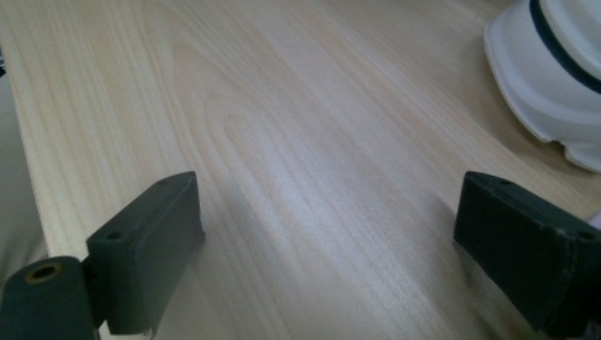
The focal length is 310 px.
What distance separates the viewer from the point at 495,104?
0.409 ft

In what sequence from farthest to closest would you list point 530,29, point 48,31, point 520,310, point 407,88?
point 48,31 → point 407,88 → point 530,29 → point 520,310

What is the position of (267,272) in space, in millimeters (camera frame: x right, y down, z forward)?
(-10, 32, 94)

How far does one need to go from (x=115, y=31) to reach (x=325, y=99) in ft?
0.36

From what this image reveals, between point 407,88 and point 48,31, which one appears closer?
point 407,88

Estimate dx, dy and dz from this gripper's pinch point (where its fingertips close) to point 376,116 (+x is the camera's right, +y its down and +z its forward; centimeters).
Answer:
(2.2, -2.8, 1.0)

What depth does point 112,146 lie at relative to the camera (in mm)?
117

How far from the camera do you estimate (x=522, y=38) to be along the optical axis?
0.11 m

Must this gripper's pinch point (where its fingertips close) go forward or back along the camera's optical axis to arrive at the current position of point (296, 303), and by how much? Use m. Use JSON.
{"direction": "back", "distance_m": 0.022}

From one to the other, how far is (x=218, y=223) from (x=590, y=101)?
0.12m

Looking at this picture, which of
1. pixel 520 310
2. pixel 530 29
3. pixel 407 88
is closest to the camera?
pixel 520 310

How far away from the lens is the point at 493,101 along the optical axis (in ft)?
0.41

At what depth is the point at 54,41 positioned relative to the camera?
0.480ft

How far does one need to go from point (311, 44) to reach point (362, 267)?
102 millimetres

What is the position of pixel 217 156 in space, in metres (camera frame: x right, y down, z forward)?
(-0.031, -0.005, 0.115)

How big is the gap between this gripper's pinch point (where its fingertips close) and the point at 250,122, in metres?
0.04

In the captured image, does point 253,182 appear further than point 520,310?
Yes

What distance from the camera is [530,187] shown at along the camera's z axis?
0.11 m

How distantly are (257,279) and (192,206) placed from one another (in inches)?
1.20

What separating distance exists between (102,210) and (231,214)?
44mm

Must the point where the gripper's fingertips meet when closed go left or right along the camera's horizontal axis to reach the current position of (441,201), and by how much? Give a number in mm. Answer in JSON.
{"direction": "right", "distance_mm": 39}

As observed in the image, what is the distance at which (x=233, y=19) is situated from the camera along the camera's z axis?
6.03 inches

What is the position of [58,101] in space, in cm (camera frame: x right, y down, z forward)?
(-10.1, -2.9, 12.8)

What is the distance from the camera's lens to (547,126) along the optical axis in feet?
0.34

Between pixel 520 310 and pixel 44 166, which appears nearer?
pixel 520 310

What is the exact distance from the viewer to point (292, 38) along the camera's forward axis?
0.477 feet

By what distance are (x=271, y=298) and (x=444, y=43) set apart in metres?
0.13
